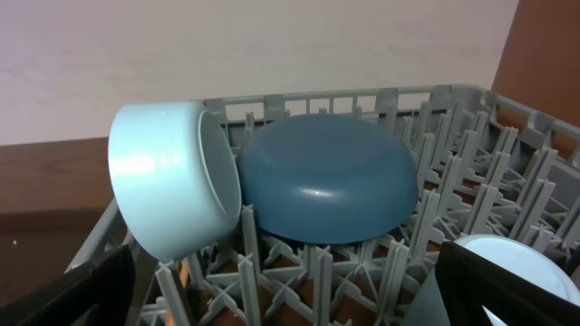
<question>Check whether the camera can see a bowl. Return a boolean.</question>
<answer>true</answer>
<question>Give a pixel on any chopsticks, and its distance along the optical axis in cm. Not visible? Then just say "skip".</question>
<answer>skip</answer>
